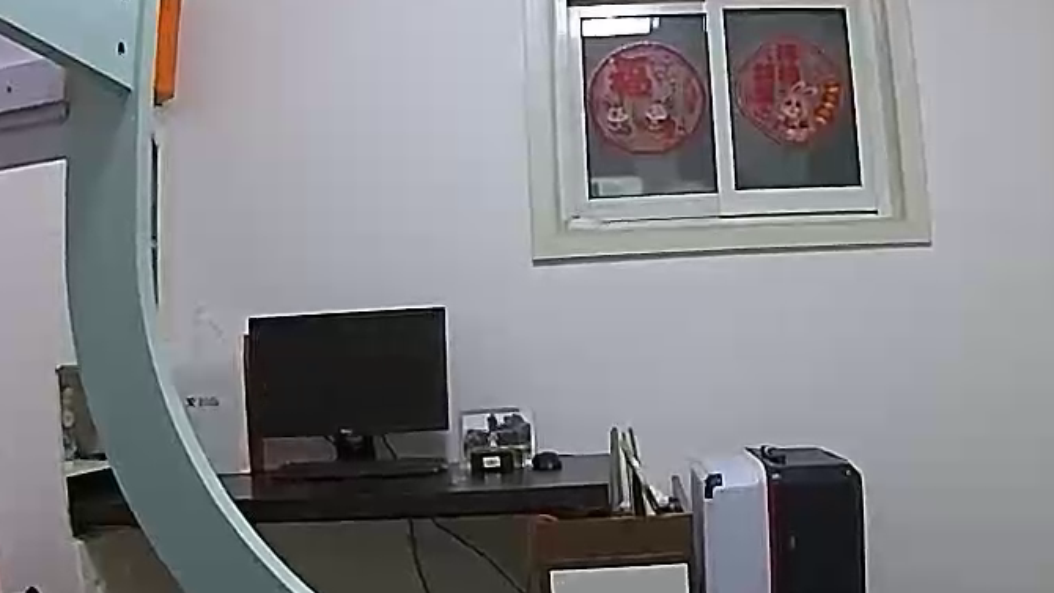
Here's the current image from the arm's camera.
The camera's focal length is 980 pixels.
Question: Which side, left or right, should the arm veer to avoid clipping the suitcase at [777, 515]?
Answer: left

Question: With col = 1 - int(2 * x / width), which index would the monitor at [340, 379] get, column 1 or column 0?
Answer: column 1

Question: If you covered the half of the photo that doesn't show the monitor, which half would stay visible, left or right?
Answer: left

